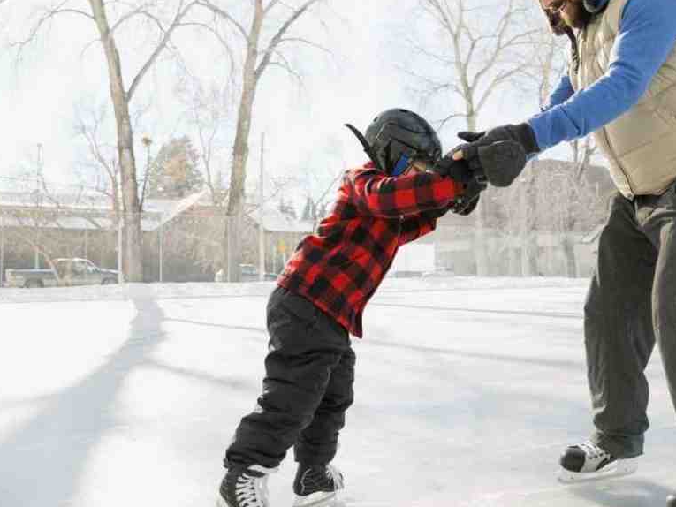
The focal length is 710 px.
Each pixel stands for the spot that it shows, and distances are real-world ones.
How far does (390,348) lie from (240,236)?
38.4 feet

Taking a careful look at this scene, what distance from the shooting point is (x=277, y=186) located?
34581mm

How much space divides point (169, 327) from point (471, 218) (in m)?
20.8

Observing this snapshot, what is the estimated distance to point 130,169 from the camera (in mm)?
15079

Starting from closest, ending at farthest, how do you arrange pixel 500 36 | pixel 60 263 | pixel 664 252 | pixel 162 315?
pixel 664 252 < pixel 162 315 < pixel 60 263 < pixel 500 36

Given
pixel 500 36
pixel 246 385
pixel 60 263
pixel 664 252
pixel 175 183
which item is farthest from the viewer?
pixel 175 183

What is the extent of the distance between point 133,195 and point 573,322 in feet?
36.5

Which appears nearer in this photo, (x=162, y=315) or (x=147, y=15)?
(x=162, y=315)

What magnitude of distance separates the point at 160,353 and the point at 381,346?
1427 mm

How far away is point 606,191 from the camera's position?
119 ft

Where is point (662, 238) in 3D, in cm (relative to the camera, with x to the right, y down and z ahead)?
(79, -4, 168)

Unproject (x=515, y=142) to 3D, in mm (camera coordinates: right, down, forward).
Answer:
(372, -232, 1467)

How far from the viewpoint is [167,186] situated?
48.3m

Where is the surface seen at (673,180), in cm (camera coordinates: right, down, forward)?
(81, -18, 168)

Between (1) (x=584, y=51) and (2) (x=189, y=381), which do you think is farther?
(2) (x=189, y=381)

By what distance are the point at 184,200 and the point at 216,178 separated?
8.12 metres

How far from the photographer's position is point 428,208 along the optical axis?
5.16 ft

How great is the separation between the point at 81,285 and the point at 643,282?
47.9ft

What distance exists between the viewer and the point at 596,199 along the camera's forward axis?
25.9m

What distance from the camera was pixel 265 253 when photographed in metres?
18.3

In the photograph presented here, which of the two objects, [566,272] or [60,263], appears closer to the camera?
[60,263]

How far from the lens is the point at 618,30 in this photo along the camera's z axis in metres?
1.65

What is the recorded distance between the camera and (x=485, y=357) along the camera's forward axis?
4.22m
